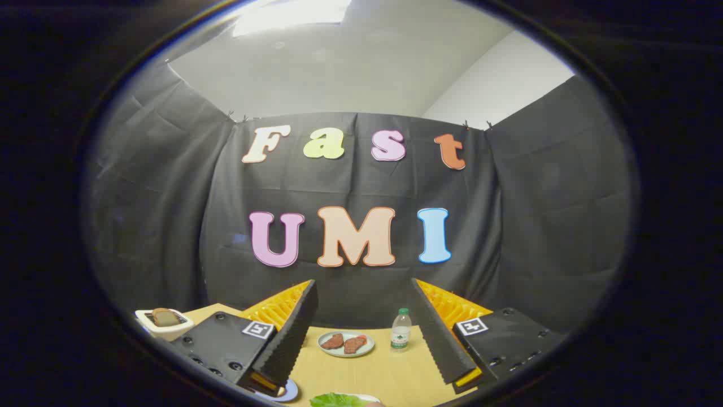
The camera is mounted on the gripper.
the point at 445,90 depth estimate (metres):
1.633
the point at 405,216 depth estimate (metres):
0.843
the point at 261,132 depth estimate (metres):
0.895
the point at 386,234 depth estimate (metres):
0.816
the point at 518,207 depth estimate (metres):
0.715
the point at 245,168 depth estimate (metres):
0.833
